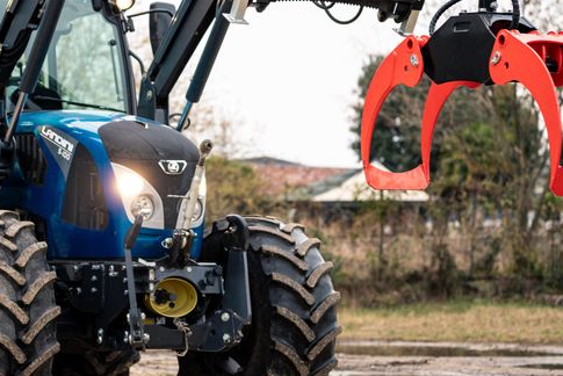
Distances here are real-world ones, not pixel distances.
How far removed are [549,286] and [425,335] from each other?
181 inches

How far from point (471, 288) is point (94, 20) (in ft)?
49.8

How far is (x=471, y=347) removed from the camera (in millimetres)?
17860

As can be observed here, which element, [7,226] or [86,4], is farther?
[86,4]

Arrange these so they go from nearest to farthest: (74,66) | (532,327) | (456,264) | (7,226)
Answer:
1. (7,226)
2. (74,66)
3. (532,327)
4. (456,264)

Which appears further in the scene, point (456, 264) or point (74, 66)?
point (456, 264)

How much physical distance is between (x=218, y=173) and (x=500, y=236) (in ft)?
24.6

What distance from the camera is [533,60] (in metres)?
6.28

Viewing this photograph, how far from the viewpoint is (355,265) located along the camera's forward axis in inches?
985

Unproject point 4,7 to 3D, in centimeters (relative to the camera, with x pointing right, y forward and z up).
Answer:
(-196, 975, 127)

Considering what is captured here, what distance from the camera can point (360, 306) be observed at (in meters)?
24.3

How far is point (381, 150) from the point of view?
47.4m

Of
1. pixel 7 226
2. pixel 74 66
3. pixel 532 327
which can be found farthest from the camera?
pixel 532 327

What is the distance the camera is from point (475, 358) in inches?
641

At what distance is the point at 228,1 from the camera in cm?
777

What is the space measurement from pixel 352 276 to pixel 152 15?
601 inches

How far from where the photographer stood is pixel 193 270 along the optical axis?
8728 millimetres

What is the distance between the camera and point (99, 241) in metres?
8.74

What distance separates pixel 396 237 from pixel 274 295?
16383mm

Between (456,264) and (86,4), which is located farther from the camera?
(456,264)

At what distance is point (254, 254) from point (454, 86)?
8.45ft

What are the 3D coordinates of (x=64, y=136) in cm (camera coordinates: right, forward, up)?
(-139, 893, 33)

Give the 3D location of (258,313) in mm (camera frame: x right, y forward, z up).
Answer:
(-148, 8923, -801)
